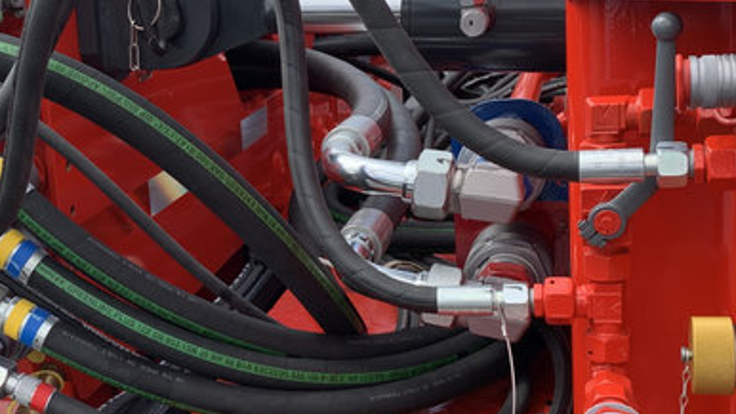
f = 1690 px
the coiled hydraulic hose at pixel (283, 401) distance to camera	1.64 m
